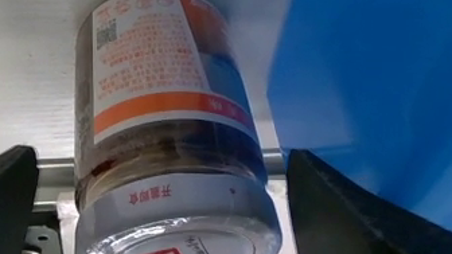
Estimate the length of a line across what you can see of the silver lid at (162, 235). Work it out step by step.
Physical size ≈ 5.6 cm
Endpoints: (76, 235), (280, 235)
Size in pixels = 280 - 76 = 204 px
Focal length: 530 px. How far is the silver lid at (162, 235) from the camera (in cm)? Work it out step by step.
Depth = focal length × physical size / size in pixels = 530 × 5.6 / 204 = 14.5 cm
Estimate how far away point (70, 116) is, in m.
0.245
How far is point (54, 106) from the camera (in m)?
0.239
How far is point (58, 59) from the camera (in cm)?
21.7
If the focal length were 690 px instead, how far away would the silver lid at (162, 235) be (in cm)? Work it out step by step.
Depth = focal length × physical size / size in pixels = 690 × 5.6 / 204 = 18.9 cm
